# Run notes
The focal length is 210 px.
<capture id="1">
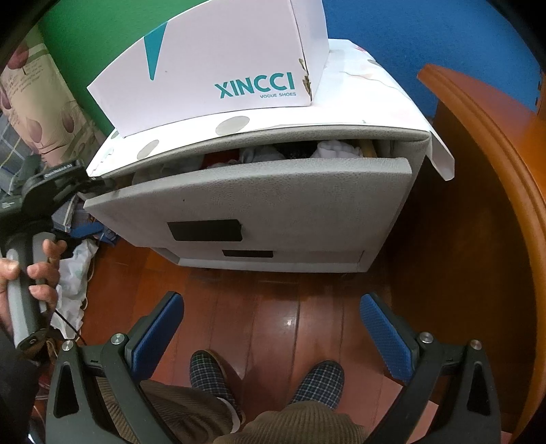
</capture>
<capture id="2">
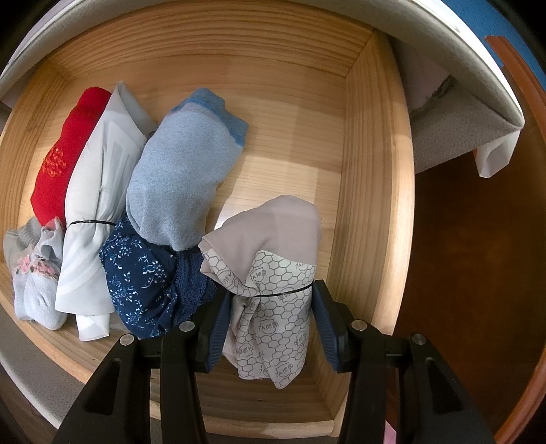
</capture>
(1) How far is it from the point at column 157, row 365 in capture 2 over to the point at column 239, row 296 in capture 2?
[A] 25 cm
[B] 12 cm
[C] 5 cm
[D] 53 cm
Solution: [C]
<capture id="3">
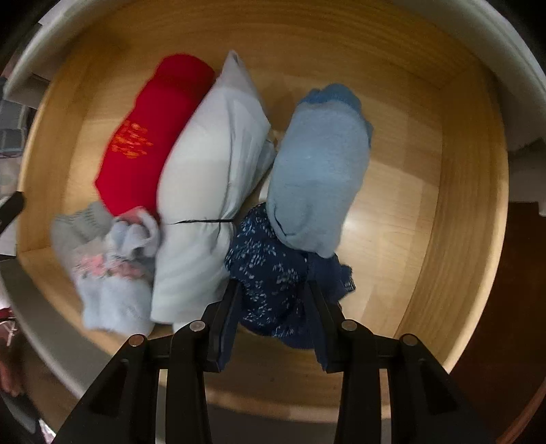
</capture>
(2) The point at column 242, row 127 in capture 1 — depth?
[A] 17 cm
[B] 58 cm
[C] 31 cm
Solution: [A]
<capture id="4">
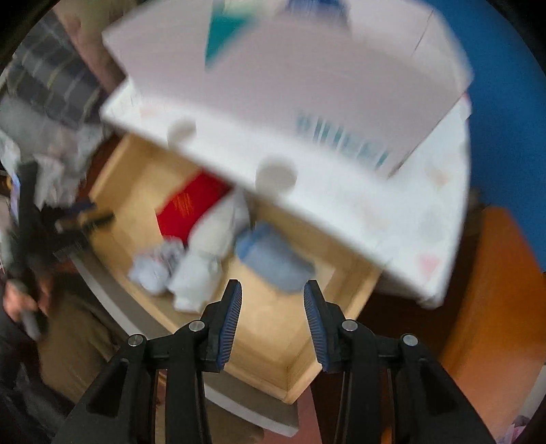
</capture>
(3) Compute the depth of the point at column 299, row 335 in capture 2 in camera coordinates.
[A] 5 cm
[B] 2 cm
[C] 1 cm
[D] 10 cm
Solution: [D]
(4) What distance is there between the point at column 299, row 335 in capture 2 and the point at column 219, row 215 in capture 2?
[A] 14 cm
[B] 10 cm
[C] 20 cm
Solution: [B]
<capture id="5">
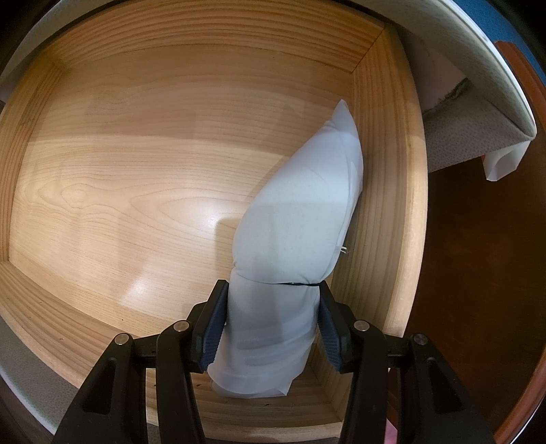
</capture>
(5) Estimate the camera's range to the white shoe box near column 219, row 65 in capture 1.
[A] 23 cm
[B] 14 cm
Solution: [B]
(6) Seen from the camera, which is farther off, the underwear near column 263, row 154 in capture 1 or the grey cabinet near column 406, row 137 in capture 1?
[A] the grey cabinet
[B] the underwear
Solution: [B]
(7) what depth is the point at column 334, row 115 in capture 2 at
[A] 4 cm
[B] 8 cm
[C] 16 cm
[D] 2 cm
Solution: [C]
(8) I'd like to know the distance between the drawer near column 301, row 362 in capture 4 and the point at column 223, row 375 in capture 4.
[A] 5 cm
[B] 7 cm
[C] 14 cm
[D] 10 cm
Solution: [D]
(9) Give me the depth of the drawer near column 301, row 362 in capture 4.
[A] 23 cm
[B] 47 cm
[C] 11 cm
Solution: [A]
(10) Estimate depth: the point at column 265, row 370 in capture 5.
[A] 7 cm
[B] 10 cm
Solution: [B]
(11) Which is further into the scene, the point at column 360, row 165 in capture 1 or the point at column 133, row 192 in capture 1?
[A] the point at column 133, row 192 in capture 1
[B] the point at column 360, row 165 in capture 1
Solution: [A]
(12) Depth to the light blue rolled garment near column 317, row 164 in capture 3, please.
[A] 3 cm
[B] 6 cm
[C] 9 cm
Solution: [C]
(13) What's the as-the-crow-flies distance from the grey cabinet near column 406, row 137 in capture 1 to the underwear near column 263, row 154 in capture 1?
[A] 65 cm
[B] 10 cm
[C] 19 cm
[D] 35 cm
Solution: [C]
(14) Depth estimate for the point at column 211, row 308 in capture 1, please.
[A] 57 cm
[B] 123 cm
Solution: [A]
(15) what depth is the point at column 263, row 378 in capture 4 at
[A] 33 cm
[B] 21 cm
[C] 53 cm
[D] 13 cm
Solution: [B]
